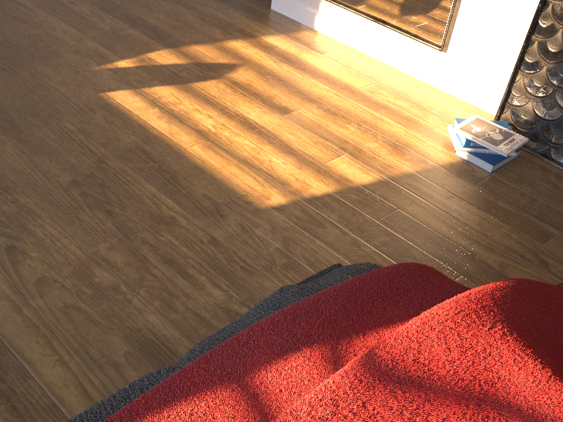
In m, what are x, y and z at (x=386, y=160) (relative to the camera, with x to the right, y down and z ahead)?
(0.38, -0.18, 2.46)

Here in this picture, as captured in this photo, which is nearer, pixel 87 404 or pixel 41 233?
pixel 87 404

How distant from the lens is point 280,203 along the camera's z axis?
7.13 ft

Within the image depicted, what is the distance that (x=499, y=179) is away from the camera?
96.2 inches

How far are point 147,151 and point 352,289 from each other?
4.54 feet

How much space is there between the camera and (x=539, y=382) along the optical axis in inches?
34.4

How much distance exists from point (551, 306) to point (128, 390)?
29.2 inches

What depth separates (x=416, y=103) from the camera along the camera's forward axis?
286cm

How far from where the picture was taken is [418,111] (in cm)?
280

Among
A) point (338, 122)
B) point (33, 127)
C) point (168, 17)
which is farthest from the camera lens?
point (168, 17)

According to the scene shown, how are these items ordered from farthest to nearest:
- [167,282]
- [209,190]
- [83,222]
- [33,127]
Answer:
[33,127] → [209,190] → [83,222] → [167,282]

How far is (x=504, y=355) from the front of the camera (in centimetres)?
90

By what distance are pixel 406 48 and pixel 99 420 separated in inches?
97.5

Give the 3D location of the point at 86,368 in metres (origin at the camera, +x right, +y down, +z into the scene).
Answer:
(-0.46, 0.37, 1.54)

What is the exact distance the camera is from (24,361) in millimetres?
1540

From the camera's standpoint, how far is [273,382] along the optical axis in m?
0.91

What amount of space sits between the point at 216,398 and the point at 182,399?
46 millimetres

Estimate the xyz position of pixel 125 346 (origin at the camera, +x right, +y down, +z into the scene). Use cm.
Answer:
(-38, 33, 161)

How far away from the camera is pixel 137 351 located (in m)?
1.60

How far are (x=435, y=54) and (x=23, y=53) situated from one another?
174 cm

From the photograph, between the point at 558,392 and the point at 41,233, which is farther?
the point at 41,233

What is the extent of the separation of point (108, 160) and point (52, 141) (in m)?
0.22

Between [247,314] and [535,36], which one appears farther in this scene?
[535,36]
